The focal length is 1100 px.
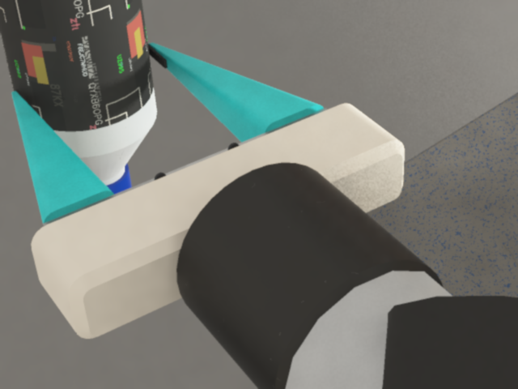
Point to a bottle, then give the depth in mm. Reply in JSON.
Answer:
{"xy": [84, 75], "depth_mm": 496}

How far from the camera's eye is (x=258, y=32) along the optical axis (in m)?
1.934

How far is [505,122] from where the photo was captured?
32.40 inches

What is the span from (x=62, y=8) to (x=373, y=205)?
0.518 ft

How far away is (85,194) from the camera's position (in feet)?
1.415

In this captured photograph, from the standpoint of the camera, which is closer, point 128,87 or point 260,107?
point 260,107

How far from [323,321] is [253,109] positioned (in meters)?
0.150

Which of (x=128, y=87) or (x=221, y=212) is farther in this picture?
(x=128, y=87)

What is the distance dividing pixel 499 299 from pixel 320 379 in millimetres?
67

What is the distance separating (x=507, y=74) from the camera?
6.025 ft

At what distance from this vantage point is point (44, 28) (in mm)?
481

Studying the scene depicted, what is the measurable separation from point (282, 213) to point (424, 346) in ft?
0.281

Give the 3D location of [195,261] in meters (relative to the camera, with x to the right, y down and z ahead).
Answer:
(-0.023, 0.024, 0.391)

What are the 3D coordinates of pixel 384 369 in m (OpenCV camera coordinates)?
(0.037, 0.052, 0.326)

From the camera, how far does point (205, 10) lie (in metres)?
1.965

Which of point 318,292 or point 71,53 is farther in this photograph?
point 71,53

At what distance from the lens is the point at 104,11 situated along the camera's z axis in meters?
0.483

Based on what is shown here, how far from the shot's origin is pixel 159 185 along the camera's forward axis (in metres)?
0.427
